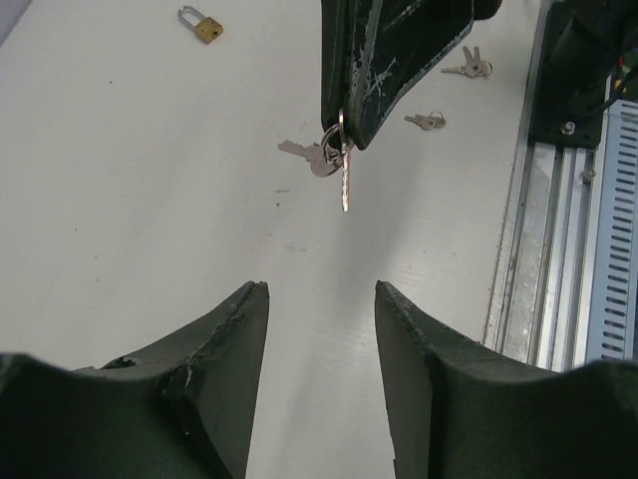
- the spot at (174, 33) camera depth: 20.6 in
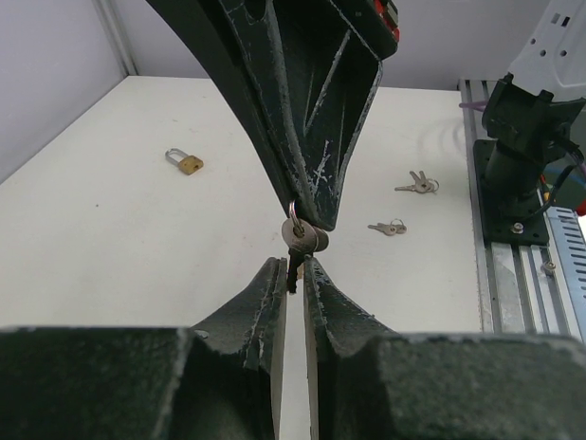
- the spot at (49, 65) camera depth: 26.6 in
